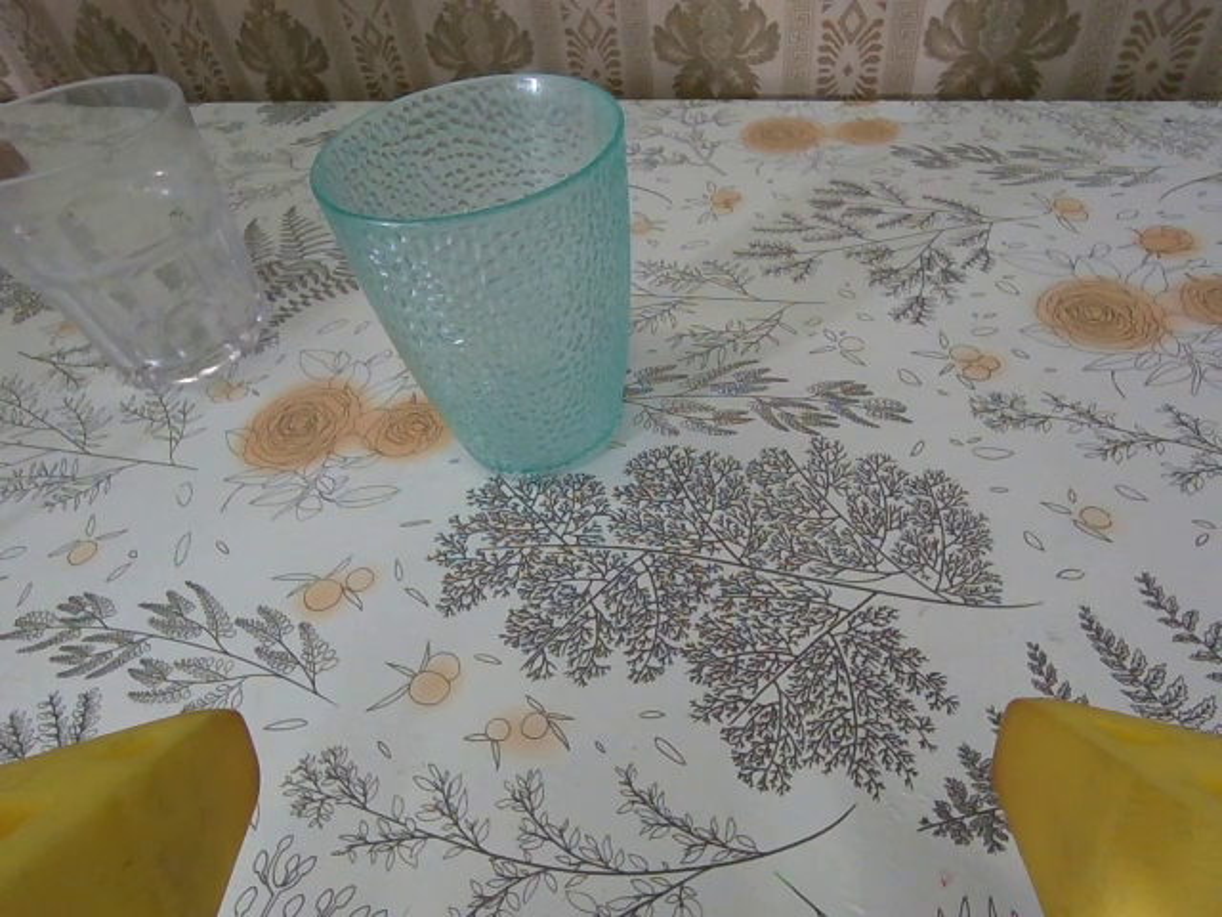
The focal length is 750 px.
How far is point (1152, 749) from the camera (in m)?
0.074
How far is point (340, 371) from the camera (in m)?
0.284
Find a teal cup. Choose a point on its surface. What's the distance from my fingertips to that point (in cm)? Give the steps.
Where the fingertips would meet: pixel (626, 742), depth ≈ 9.3 cm
Teal cup: pixel (487, 268), depth ≈ 16.4 cm
Forward = object depth - fingertip depth = 16.4 - 9.3 = 7.1 cm
Right of the fingertips ≈ -2.9 cm
Down from the fingertips ≈ -7.7 cm
Distance = √(forward² + right² + down²) = √(7.1² + (-2.9)² + (-7.7)²) = 10.9 cm
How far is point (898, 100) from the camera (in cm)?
39.7
